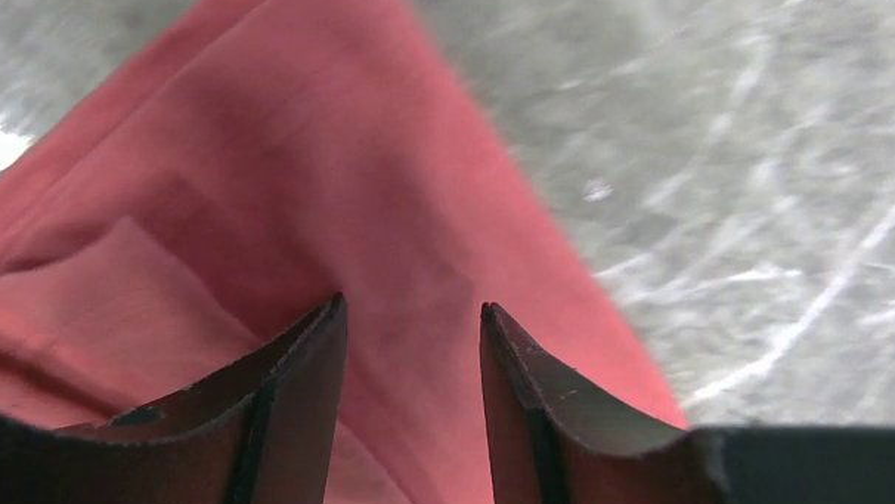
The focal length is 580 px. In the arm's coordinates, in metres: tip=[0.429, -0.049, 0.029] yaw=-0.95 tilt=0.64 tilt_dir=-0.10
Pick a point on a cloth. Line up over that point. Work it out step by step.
Cloth: at (291, 152)
Going straight down, the gripper lands at: (396, 295)
Offset right in the image ≈ -0.025 m
Offset up in the image ≈ 0.042 m
Image right, in the arm's axes = (cos(yaw), sin(yaw)) = (cos(-0.95), sin(-0.95)) = (0.582, -0.813)
Image up, in the arm's axes = (-sin(yaw), cos(yaw)) = (0.813, 0.582)
Move = offset right * image right + offset up * image up = -0.025 * (0.582, -0.813) + 0.042 * (0.813, 0.582) = (0.020, 0.045) m
Goal = tip + move = (0.429, -0.049) + (0.020, 0.045) = (0.449, -0.004) m
Distance to move = sqrt(0.020^2 + 0.045^2) = 0.049 m
Lined up before the move (within 0.02 m)? 0.049 >= 0.02, so no
